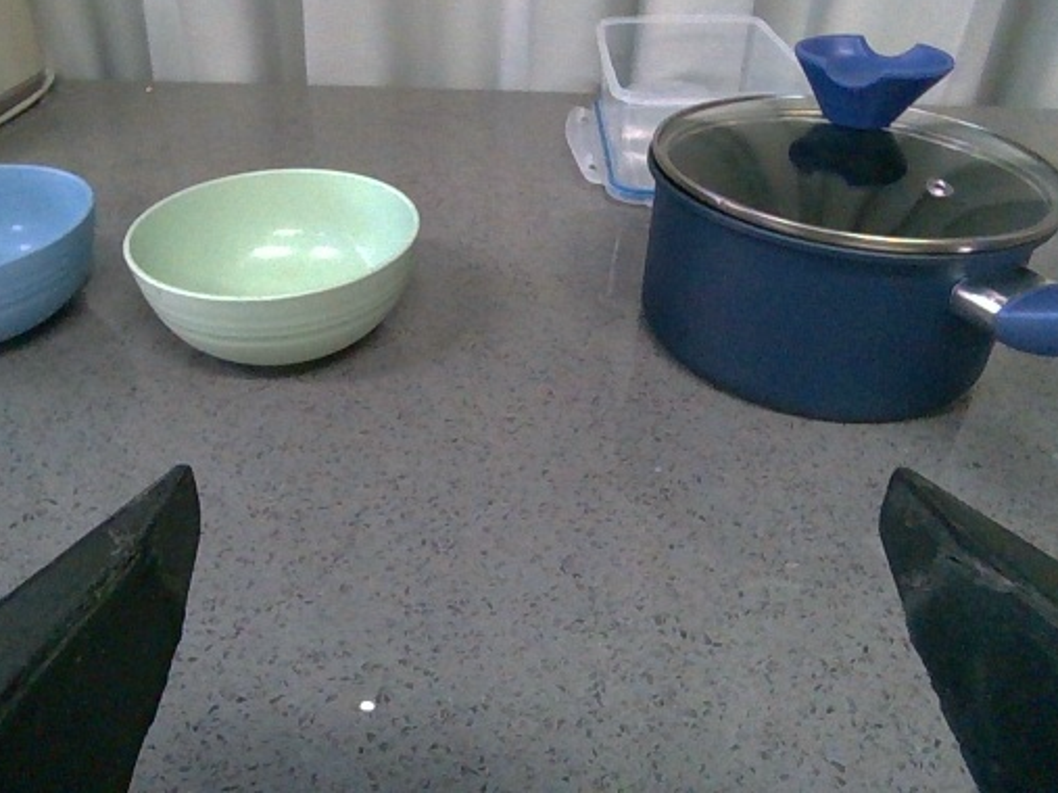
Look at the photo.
1. will need to grip the green bowl located at (268, 266), how wide is it
In cm, please.
12.5
2. Estimate depth: the green bowl located at (268, 266). In cm, please.
44.4
